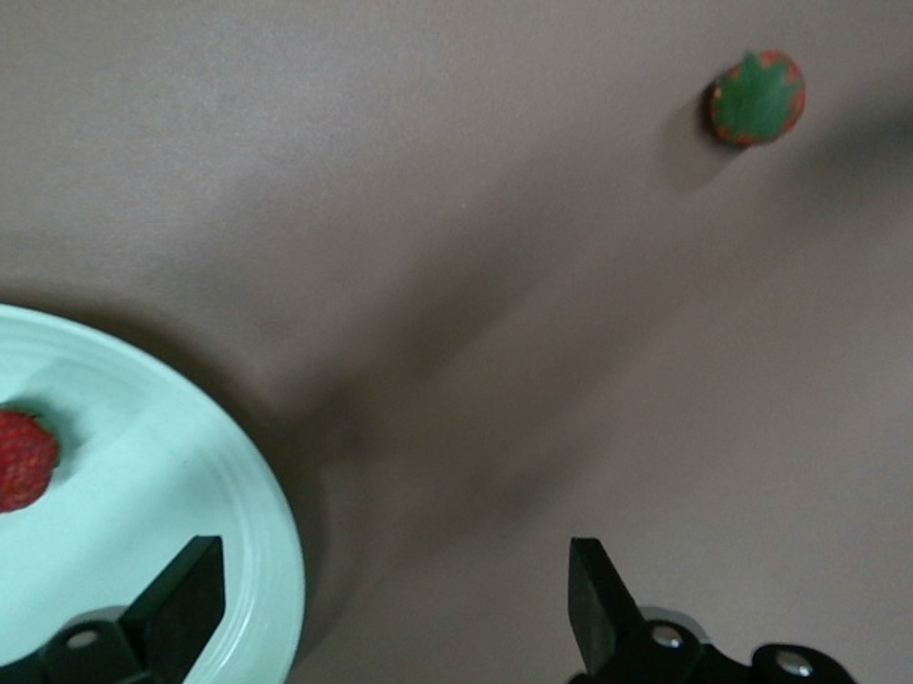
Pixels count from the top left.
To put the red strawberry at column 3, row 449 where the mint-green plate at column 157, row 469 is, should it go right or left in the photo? Right.
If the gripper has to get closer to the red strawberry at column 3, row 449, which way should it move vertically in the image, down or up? Up.
